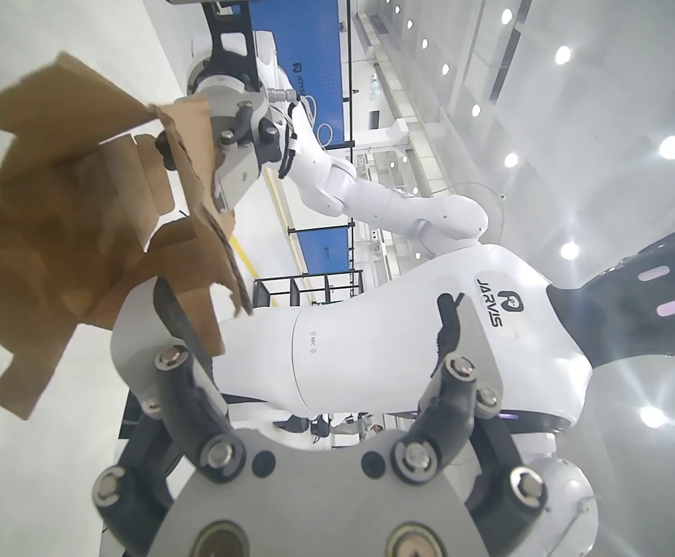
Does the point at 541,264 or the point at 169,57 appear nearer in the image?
the point at 169,57

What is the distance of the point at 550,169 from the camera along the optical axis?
354.2 cm

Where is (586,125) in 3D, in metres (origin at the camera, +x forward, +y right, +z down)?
(2.962, 2.962, -1.816)

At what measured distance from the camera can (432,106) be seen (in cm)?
553.4

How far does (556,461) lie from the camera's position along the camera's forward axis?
0.32m

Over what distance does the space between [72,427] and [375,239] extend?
5536mm

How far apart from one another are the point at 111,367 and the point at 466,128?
6008 millimetres

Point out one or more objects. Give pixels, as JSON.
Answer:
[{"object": "carton", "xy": [63, 237]}]

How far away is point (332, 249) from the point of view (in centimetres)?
417.1

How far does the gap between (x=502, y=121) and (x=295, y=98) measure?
17.109ft

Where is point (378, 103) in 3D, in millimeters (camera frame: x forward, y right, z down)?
(5999, 968, -4084)

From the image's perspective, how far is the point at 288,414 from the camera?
502 millimetres

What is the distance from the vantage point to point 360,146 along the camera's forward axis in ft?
19.64

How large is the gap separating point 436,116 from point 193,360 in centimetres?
678.1

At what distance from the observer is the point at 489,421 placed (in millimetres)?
75

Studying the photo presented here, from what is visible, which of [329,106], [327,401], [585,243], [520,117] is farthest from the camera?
[520,117]

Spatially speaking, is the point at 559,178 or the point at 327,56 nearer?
the point at 327,56

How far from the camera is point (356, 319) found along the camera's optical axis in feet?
1.47
